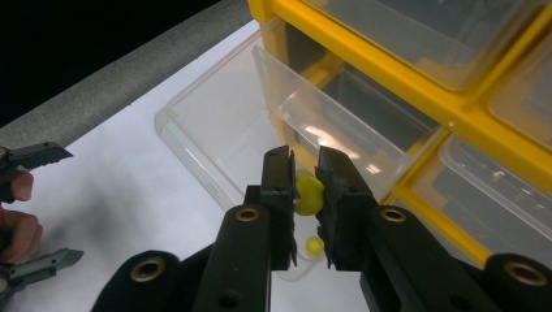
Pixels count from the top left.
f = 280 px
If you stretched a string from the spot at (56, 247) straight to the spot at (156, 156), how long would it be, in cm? roughly 15.9 cm
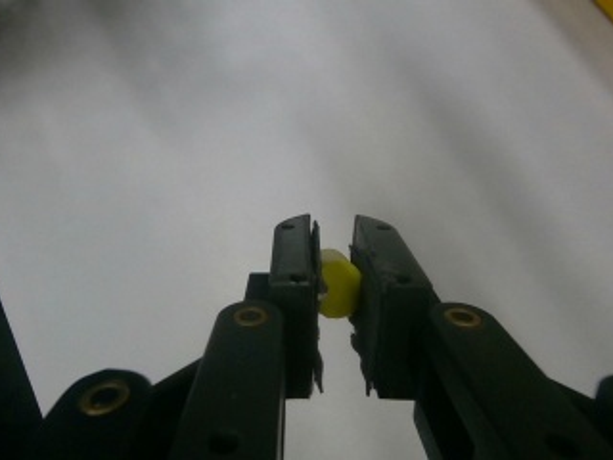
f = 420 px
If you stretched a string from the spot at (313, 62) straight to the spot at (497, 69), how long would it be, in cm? roughly 10.1 cm
